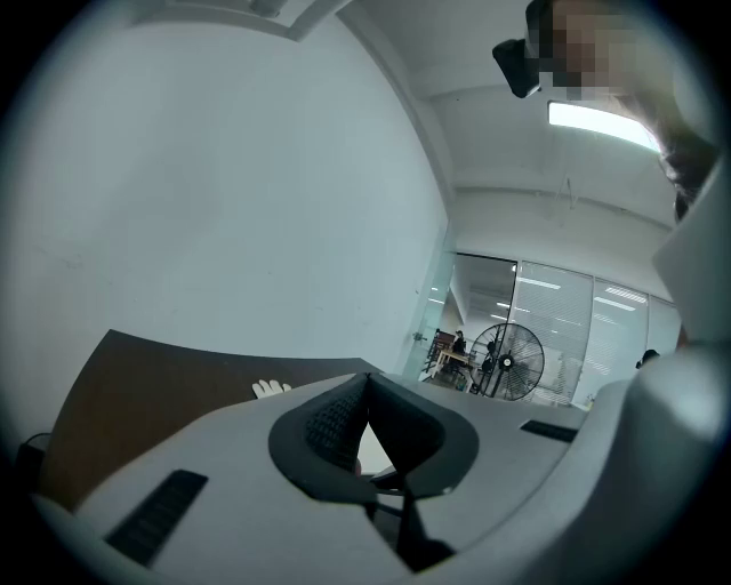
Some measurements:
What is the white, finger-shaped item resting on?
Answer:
It is on the dark brown surface by the wall.
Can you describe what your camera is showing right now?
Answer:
My wide-angle view shows a grey and black gripper in front of a dark brown surface and a plain white wall, with a person at the upper right and a glass-walled office area with a large fan in the background.
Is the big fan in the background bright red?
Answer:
No, the fan is black.
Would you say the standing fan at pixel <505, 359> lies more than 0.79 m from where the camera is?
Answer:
Yes.
